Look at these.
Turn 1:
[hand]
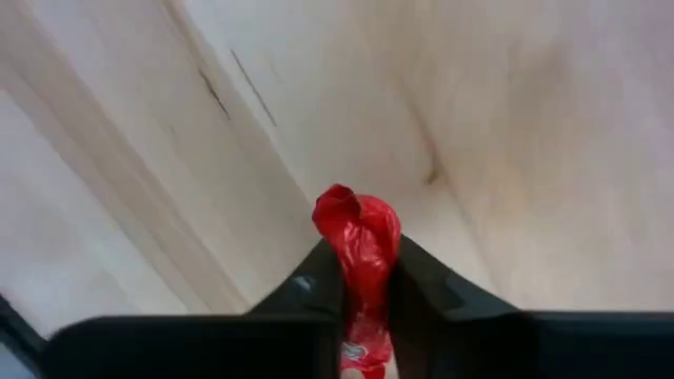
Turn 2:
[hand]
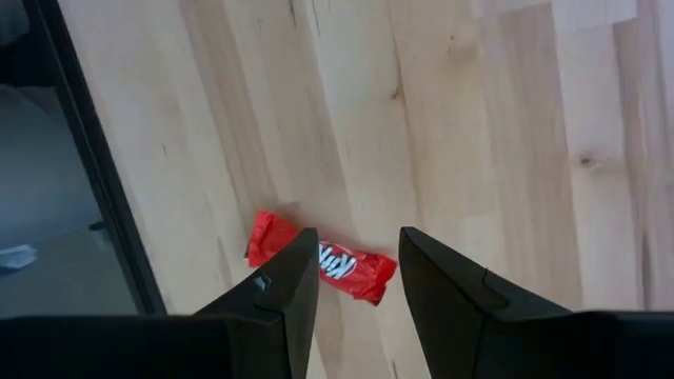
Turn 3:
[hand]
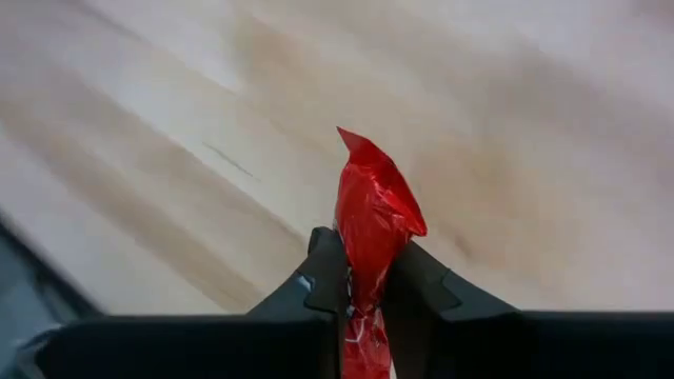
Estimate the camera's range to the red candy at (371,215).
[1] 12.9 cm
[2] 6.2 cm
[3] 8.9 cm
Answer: 3
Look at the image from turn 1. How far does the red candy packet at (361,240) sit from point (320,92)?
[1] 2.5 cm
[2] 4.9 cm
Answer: 2
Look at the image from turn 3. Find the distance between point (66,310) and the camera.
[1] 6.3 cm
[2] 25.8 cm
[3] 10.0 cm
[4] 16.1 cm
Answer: 2
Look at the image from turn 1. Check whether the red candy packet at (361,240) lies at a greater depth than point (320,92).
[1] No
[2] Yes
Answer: 1
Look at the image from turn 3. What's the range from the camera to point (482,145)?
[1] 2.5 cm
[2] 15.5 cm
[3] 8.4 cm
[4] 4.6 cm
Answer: 2
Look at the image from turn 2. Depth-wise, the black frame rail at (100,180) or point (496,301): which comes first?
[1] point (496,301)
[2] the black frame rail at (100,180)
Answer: 1
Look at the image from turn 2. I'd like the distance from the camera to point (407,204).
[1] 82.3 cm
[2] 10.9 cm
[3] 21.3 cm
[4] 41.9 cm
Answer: 3
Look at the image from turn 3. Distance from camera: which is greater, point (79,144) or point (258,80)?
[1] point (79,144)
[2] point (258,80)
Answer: 1
